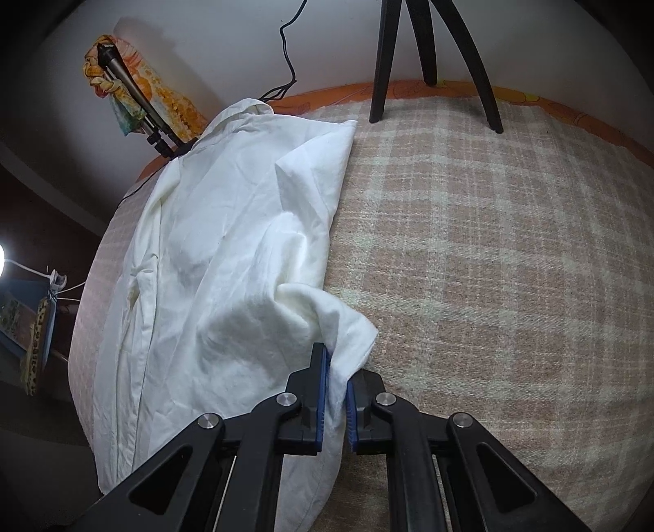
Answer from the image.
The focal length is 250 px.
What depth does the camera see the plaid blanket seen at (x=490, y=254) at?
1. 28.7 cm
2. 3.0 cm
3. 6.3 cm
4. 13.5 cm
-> 4.
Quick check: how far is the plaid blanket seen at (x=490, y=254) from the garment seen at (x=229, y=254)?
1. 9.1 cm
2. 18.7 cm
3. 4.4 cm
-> 2.
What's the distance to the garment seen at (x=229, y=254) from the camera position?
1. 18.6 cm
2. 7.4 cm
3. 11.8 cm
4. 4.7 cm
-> 1.
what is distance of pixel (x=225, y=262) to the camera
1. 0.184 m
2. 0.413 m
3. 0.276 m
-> 1.
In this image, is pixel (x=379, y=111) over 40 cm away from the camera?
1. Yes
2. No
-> 2.
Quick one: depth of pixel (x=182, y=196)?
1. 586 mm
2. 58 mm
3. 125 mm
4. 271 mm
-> 4.
